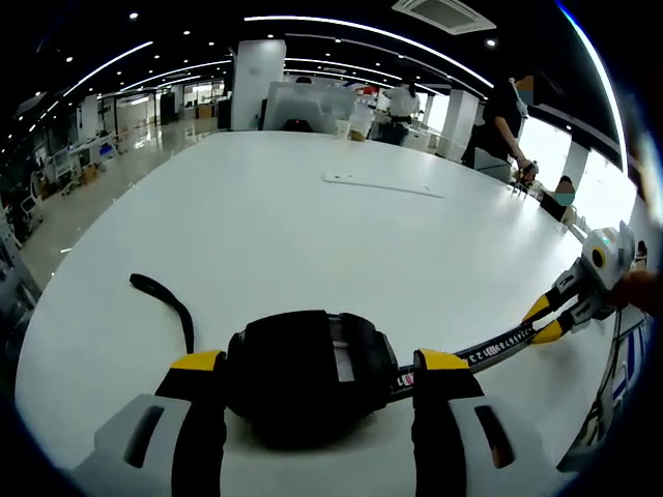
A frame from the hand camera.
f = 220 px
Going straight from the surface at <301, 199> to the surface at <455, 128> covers 237.9 inches.
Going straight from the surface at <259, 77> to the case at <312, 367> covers 204.1 inches.
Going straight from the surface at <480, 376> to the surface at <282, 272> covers 8.9 inches.
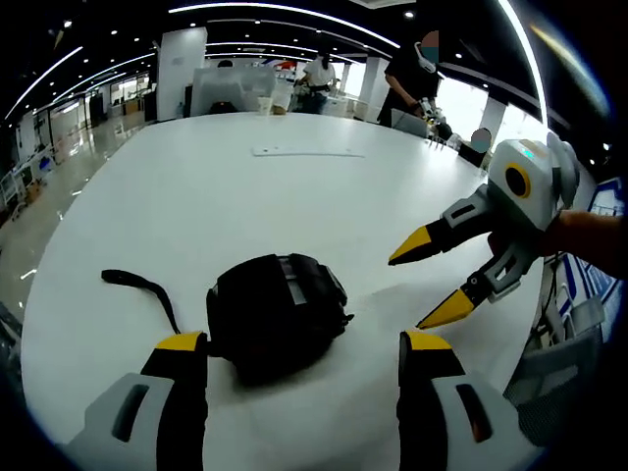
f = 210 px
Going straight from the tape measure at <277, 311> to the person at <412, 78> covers 68.1 inches.
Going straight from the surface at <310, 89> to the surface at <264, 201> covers 112.3 inches.
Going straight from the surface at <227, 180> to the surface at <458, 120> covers 231.3 inches.
